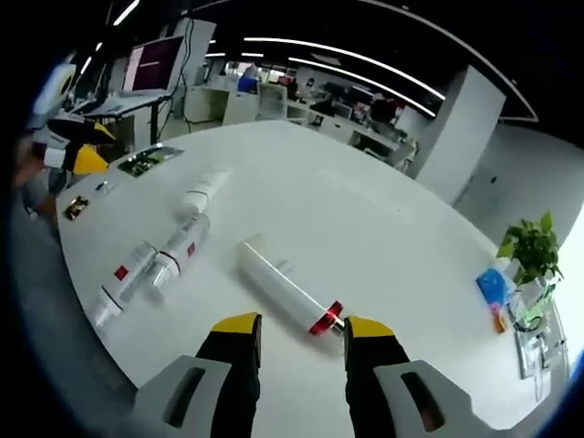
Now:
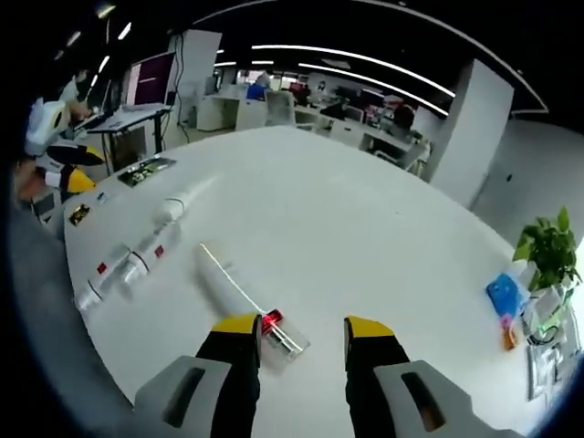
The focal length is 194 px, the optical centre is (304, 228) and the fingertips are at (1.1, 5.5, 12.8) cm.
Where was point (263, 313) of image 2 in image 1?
[323, 308]
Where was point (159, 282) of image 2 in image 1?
[193, 283]
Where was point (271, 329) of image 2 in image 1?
[334, 322]
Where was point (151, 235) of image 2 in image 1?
[180, 232]
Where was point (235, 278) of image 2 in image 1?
[290, 276]
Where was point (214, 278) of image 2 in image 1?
[265, 277]
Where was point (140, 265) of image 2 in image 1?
[172, 266]
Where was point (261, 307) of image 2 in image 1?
[320, 302]
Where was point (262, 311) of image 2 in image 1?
[322, 307]
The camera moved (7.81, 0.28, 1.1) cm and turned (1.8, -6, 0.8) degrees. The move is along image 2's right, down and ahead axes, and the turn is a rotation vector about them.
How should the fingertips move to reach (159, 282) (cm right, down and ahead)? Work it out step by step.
Match in image 1: (193, 283)
Lens distortion: too large to triangulate
Depth ≈ 18.5 cm
Right of the camera ≈ -18.1 cm
Down from the camera ≈ 6.7 cm
Offset = (right, down, depth) - fingertips = (-18.1, 6.7, 18.5) - (1.1, 5.5, 12.8) = (-19.2, 1.2, 5.7) cm
Is that point where the fingertips would close? no
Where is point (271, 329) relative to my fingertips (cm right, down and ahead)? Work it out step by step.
Match in image 1: (334, 322)
Lens distortion: too large to triangulate
Depth ≈ 15.3 cm
Right of the camera ≈ -2.9 cm
Down from the camera ≈ 9.0 cm
Offset = (right, down, depth) - fingertips = (-2.9, 9.0, 15.3) - (1.1, 5.5, 12.8) = (-4.0, 3.5, 2.5) cm
Is that point where the fingertips would close? no
